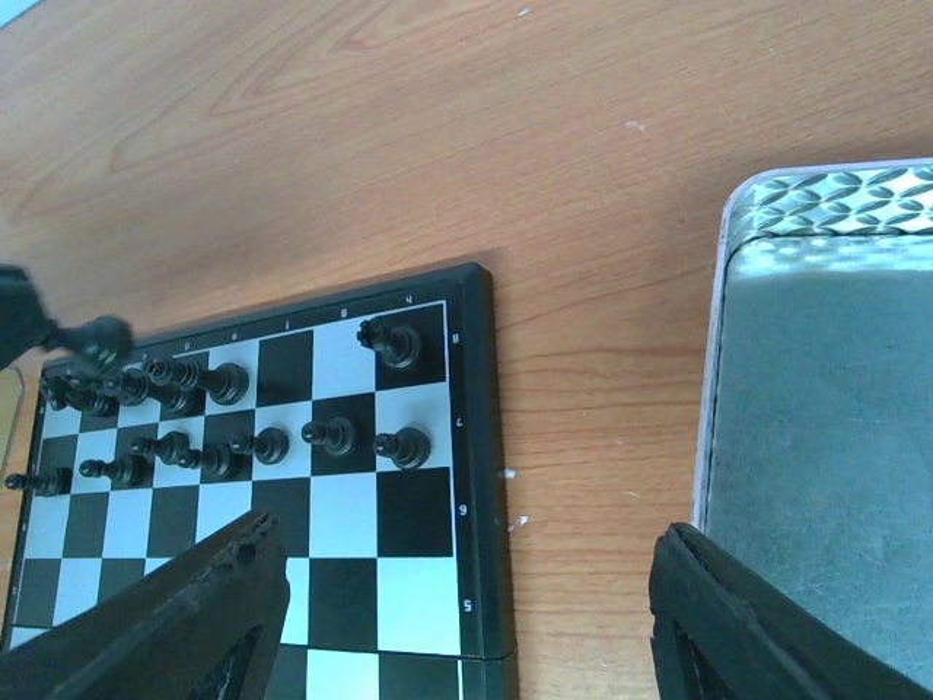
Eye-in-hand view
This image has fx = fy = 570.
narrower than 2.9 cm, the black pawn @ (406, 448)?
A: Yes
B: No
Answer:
A
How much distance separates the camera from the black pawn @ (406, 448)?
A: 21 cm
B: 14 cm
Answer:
A
